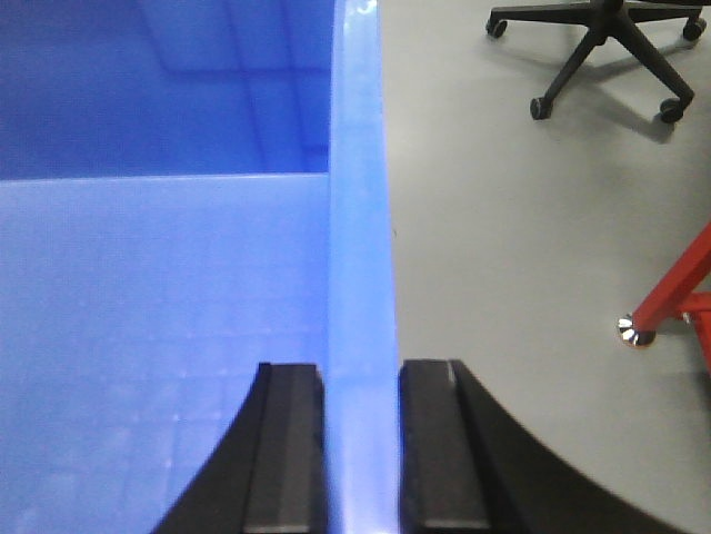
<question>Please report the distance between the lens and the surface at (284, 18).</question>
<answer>29.3cm</answer>
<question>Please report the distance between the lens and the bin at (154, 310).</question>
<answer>29.2cm</answer>
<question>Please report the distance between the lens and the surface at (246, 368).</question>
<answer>32.8cm</answer>
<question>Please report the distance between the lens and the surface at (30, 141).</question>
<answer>30.6cm</answer>
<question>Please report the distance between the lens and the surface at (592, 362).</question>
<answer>123.4cm</answer>
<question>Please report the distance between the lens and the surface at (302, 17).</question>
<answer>29.5cm</answer>
